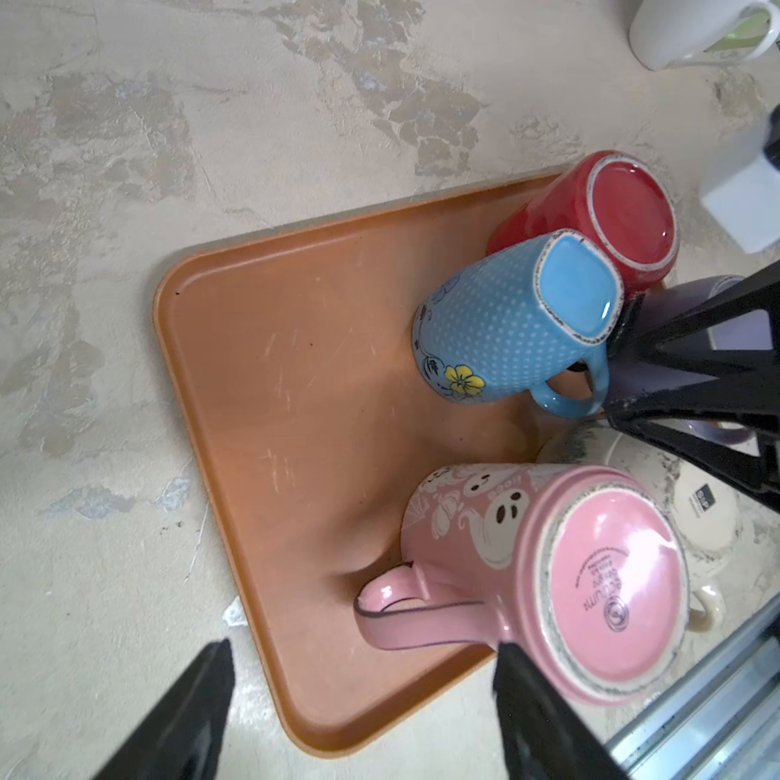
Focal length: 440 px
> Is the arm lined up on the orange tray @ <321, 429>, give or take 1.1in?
No
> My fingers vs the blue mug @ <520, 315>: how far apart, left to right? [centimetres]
Right by 7.8cm
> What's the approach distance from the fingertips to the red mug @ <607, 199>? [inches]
8.3in
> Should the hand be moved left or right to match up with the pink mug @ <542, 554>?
Right
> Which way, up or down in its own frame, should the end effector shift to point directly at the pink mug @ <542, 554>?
Down
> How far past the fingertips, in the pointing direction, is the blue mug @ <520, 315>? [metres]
0.138m
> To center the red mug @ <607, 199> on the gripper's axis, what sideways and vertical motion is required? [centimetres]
Right by 14.7cm, up by 6.0cm
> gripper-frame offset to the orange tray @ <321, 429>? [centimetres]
Left by 2.3cm, down by 5.8cm, forward by 16.3cm
